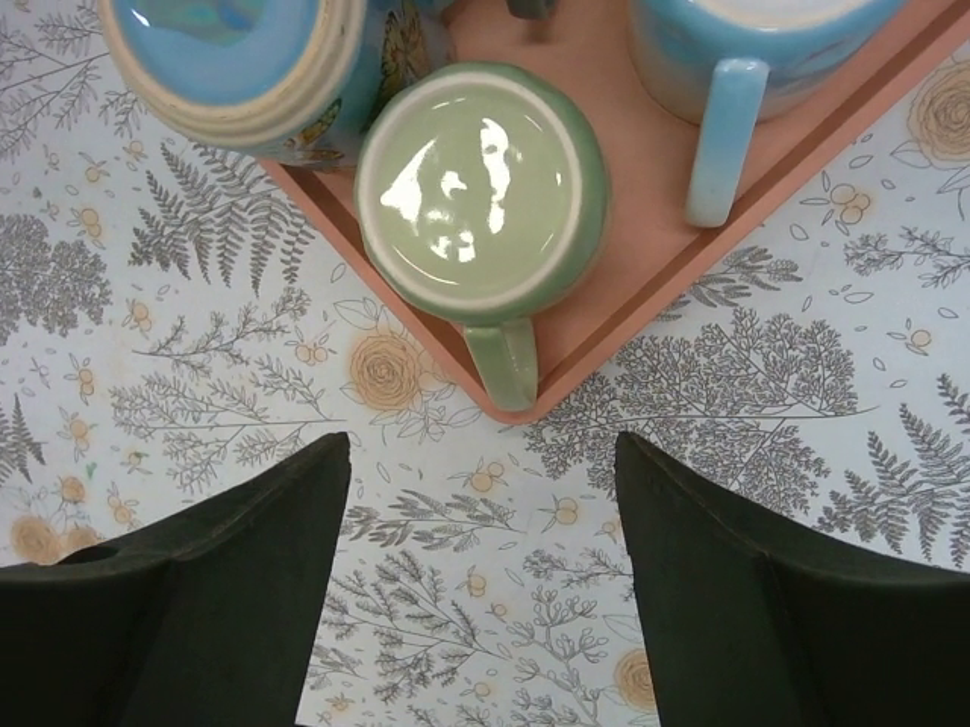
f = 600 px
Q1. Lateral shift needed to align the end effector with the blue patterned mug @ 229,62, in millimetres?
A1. The lateral shift required before the jaws line up with the blue patterned mug @ 229,62 is 70 mm left.

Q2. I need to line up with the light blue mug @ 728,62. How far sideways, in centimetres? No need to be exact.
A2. Taken left-right from the claw, the light blue mug @ 728,62 is located 7 cm right.

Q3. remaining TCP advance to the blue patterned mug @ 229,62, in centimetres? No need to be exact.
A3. In the gripper's forward direction, the gap from the tips to the blue patterned mug @ 229,62 measures 9 cm.

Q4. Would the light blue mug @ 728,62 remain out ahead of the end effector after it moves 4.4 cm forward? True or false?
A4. True

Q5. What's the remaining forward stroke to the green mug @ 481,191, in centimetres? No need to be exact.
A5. Along the tool axis, the green mug @ 481,191 sits beyond the tool tip by 8 cm.

